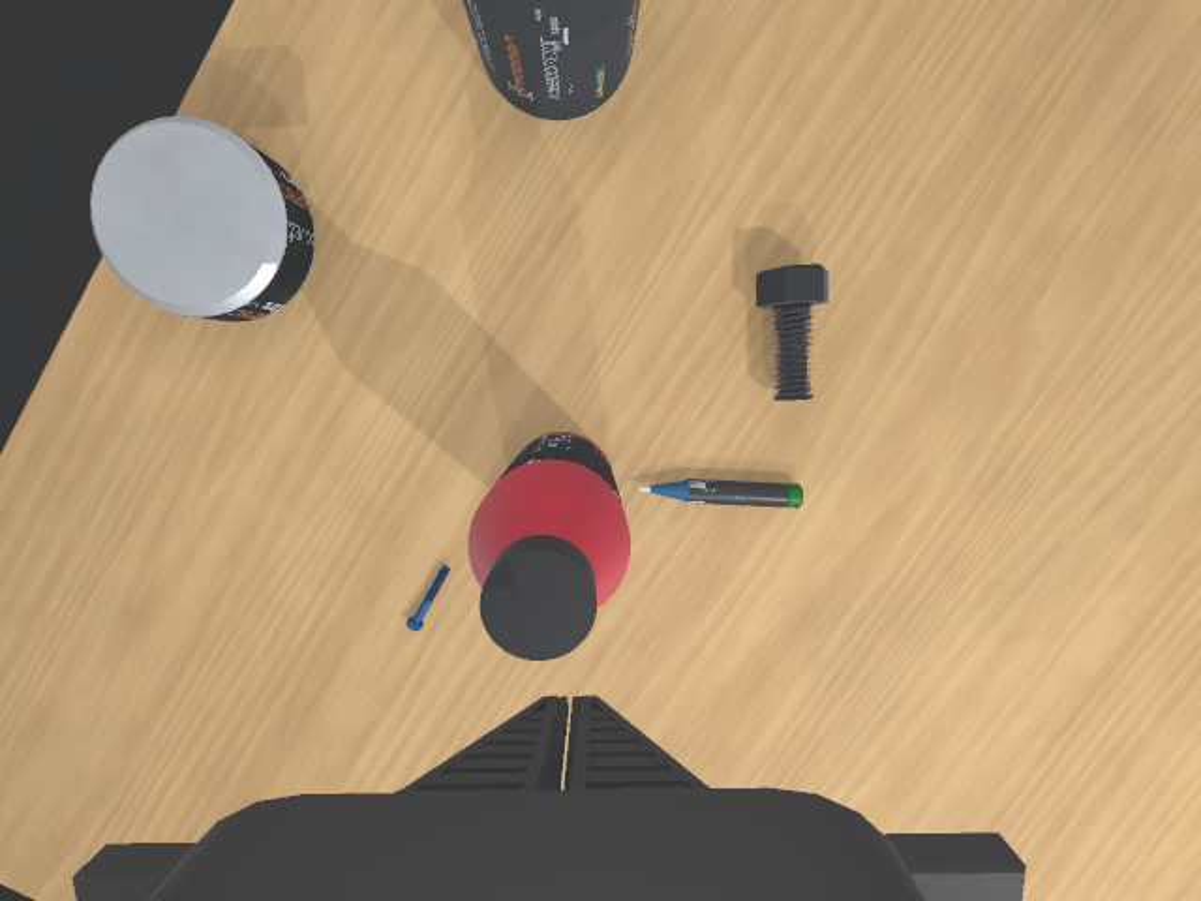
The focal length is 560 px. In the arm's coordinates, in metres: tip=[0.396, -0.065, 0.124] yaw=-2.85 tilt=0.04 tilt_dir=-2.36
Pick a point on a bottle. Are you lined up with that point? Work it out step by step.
Bottle: at (548, 571)
Where the gripper would land: (574, 615)
Gap right in the picture ≈ -0.005 m
Gap up in the picture ≈ 0.022 m
Picture right, in the arm's axes = (cos(yaw), sin(yaw)) = (cos(-2.85), sin(-2.85)) = (-0.958, -0.287)
Picture up, in the arm's axes = (-sin(yaw), cos(yaw)) = (0.287, -0.958)
Move = gap right × picture right + gap up × picture up = -0.005 × (-0.958, -0.287) + 0.022 × (0.287, -0.958) = (0.011, -0.020) m
Target = tip + move = (0.396, -0.065) + (0.011, -0.020) = (0.407, -0.085) m
Length of the move = √(0.011² + (-0.020)²) = 0.023 m
Lined up (within 0.02 m)? 0.023 ≥ 0.02, so no
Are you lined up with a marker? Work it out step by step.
Marker: at (730, 492)
Where the gripper would land: (574, 615)
Gap right in the picture ≈ 0.080 m
Gap up in the picture ≈ 0.007 m
Picture right, in the arm's axes = (cos(yaw), sin(yaw)) = (cos(-2.85), sin(-2.85)) = (-0.958, -0.287)
Picture up, in the arm's axes = (-sin(yaw), cos(yaw)) = (0.287, -0.958)
Move = gap right × picture right + gap up × picture up = 0.080 × (-0.958, -0.287) + 0.007 × (0.287, -0.958) = (-0.075, -0.030) m
Target = tip + move = (0.396, -0.065) + (-0.075, -0.030) = (0.321, -0.095) m
Length of the move = √((-0.075)² + (-0.030)²) = 0.081 m
Lined up (within 0.02 m)? 0.081 ≥ 0.02, so no
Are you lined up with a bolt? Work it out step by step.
Bolt: at (426, 601)
Where the gripper would land: (574, 615)
Gap right in the picture ≈ -0.084 m
Gap up in the picture ≈ -0.049 m (measured parallel to the ground, though from here the point appears above the landing spot)
Picture right, in the arm's axes = (cos(yaw), sin(yaw)) = (cos(-2.85), sin(-2.85)) = (-0.958, -0.287)
Picture up, in the arm's axes = (-sin(yaw), cos(yaw)) = (0.287, -0.958)
Move = gap right × picture right + gap up × picture up = -0.084 × (-0.958, -0.287) + (-0.049) × (0.287, -0.958) = (0.066, 0.071) m
Target = tip + move = (0.396, -0.065) + (0.066, 0.071) = (0.462, 0.006) m
Length of the move = √(0.066² + 0.071²) = 0.097 m
Lined up (within 0.02 m)? 0.097 ≥ 0.02, so no
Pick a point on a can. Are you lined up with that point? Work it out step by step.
Can: at (201, 220)
Where the gripper would land: (574, 615)
Gap right in the picture ≈ -0.160 m
Gap up in the picture ≈ 0.141 m
Picture right, in the arm's axes = (cos(yaw), sin(yaw)) = (cos(-2.85), sin(-2.85)) = (-0.958, -0.287)
Picture up, in the arm's axes = (-sin(yaw), cos(yaw)) = (0.287, -0.958)
Move = gap right × picture right + gap up × picture up = -0.160 × (-0.958, -0.287) + 0.141 × (0.287, -0.958) = (0.194, -0.089) m
Target = tip + move = (0.396, -0.065) + (0.194, -0.089) = (0.590, -0.154) m
Length of the move = √(0.194² + (-0.089)²) = 0.213 m
Lined up (within 0.02 m)? 0.213 ≥ 0.02, so no
